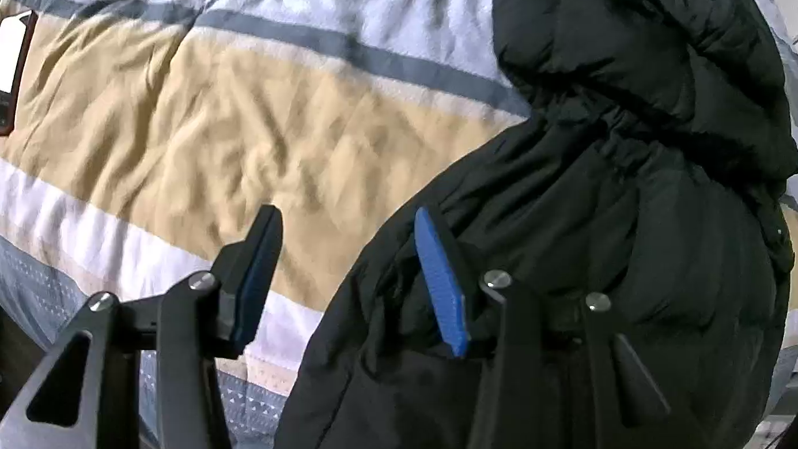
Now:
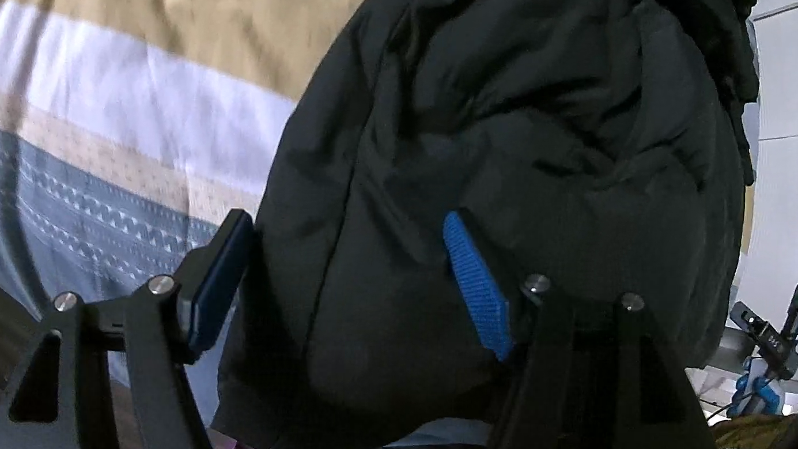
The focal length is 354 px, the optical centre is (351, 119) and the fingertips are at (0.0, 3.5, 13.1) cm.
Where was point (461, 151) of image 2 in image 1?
[431, 362]
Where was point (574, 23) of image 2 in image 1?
[547, 242]
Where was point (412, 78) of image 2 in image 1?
[399, 309]
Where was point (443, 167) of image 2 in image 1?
[417, 374]
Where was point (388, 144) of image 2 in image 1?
[371, 364]
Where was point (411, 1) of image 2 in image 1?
[396, 253]
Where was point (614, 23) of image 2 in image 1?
[601, 215]
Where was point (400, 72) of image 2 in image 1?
[385, 311]
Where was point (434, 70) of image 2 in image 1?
[416, 302]
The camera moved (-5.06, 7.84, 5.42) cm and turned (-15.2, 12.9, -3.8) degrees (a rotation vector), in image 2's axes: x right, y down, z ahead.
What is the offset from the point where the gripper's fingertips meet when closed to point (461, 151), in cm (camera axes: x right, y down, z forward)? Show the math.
Same point in image 1: (431, 362)
Lens distortion: too large to triangulate
Estimated depth ≈ 14.6 cm
Right of the camera ≈ 4.7 cm
Down from the camera ≈ 1.4 cm
Offset = (right, down, depth) - fingertips = (4.7, 1.4, 14.6) - (0.0, 3.5, 13.1) = (4.7, -2.1, 1.5) cm
Between the fingers? no
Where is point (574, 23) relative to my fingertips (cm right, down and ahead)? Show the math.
Same point in image 1: (547, 242)
Lens distortion: too large to triangulate
Estimated depth ≈ 15.8 cm
Right of the camera ≈ 12.0 cm
Down from the camera ≈ -5.1 cm
Offset = (right, down, depth) - fingertips = (12.0, -5.1, 15.8) - (0.0, 3.5, 13.1) = (12.0, -8.6, 2.7) cm
Between the fingers? no
